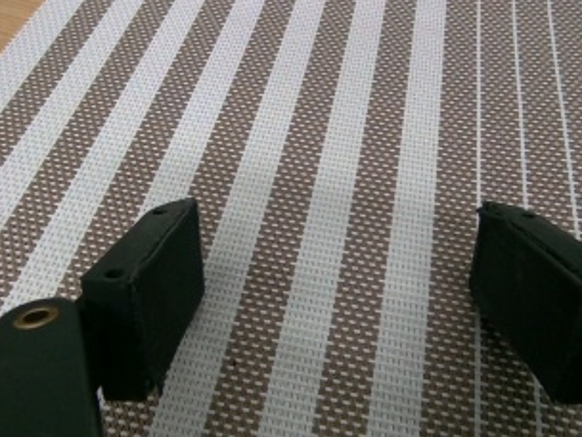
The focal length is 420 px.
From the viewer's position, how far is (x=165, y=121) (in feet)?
0.429

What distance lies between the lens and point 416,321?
100mm

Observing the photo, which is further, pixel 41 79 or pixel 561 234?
pixel 41 79

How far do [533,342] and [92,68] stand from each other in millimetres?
150

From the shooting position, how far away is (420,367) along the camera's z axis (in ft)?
0.313

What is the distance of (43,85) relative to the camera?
0.139 m

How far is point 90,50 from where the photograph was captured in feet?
0.481

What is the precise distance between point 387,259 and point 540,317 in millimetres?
43

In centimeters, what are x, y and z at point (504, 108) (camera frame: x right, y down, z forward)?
(7.0, -3.6, 13.3)

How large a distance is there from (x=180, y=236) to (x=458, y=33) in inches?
5.12

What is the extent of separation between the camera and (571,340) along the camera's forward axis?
0.205 feet

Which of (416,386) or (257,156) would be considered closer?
(416,386)

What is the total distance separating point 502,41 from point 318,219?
101 millimetres

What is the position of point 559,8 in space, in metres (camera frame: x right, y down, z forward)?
(0.104, -0.081, 0.155)

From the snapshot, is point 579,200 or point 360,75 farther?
point 360,75

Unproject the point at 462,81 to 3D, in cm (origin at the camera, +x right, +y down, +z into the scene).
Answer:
(5.8, -4.6, 13.8)

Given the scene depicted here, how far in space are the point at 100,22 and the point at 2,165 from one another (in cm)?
6.6

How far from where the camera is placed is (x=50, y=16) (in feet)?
0.512

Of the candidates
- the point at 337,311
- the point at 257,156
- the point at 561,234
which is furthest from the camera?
the point at 257,156

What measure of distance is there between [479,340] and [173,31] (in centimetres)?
14.1

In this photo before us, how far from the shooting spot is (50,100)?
0.445 feet

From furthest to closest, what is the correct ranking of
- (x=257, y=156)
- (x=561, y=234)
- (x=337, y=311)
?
(x=257, y=156)
(x=337, y=311)
(x=561, y=234)

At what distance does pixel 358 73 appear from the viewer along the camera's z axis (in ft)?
0.460
